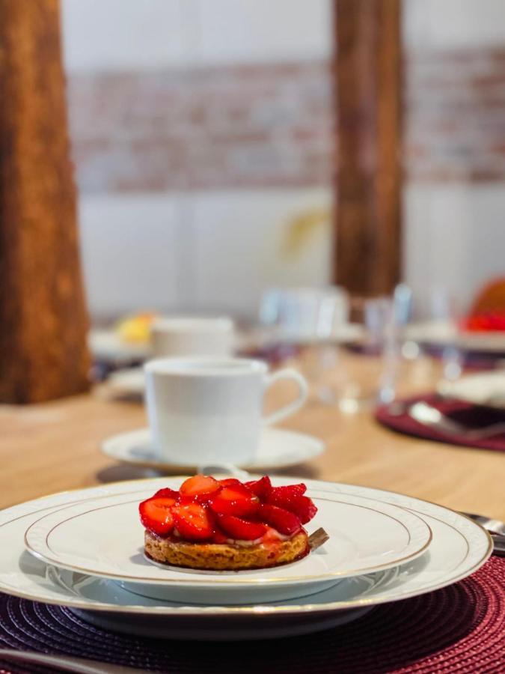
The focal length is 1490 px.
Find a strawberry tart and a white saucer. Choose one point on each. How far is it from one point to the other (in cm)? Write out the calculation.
Strawberry tart: at (227, 524), depth ≈ 70.4 cm
White saucer: at (318, 571), depth ≈ 71.3 cm
Offset across the image ≈ 4.9 cm
Depth offset = 71.3 − 70.4 = 0.9 cm
Total distance = √(offset across the image² + depth offset²) = √(4.9² + 0.9²) = 5.0 cm
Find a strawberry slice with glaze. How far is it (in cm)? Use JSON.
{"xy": [241, 528], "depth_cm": 70.2}
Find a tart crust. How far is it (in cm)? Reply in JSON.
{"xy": [225, 553], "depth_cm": 69.9}
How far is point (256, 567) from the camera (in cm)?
70.4
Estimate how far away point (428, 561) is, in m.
0.720
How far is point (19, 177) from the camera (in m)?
1.456
